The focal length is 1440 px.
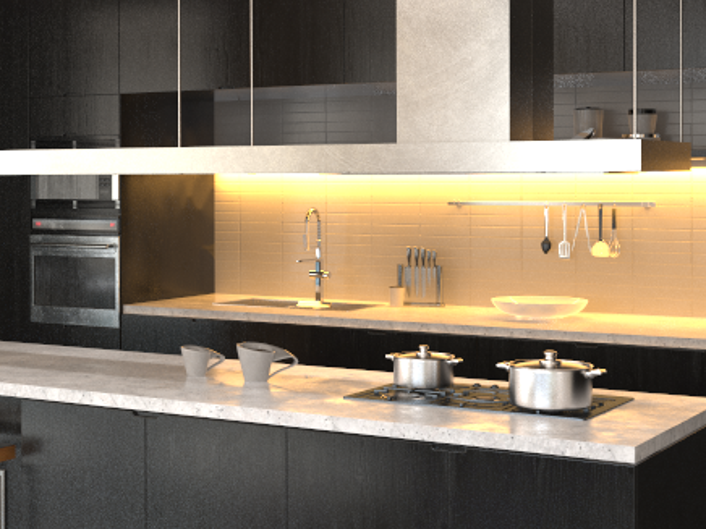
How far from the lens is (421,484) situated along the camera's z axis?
4342 mm

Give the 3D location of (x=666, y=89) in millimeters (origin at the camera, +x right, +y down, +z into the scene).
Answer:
(1633, -924, 7753)

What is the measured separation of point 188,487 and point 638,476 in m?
1.47

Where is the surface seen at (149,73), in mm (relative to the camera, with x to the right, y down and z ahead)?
(-1148, -1082, 8035)

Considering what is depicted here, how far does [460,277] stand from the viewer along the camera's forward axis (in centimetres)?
834

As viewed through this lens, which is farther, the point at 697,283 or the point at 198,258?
the point at 198,258

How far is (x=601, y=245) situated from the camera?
7921 mm

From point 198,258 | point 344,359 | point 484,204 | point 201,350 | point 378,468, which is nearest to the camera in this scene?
point 378,468

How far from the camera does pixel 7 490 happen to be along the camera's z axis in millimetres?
5248

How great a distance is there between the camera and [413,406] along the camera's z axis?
4673mm

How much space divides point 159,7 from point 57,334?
6.68 ft

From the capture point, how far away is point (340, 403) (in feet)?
15.5

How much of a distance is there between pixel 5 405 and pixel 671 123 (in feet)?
13.0

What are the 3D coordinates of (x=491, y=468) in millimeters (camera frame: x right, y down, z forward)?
(391, 583, 4239)

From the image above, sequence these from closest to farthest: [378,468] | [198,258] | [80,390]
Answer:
[378,468]
[80,390]
[198,258]

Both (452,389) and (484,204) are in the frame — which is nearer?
(452,389)

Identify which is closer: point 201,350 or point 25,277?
point 201,350

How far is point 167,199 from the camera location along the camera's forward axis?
8.61 meters

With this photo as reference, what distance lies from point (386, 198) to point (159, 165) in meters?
3.65

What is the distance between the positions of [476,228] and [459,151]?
384 cm

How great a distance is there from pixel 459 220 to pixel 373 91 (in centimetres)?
89

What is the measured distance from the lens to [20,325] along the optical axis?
28.1ft

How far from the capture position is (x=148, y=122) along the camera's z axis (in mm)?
8395
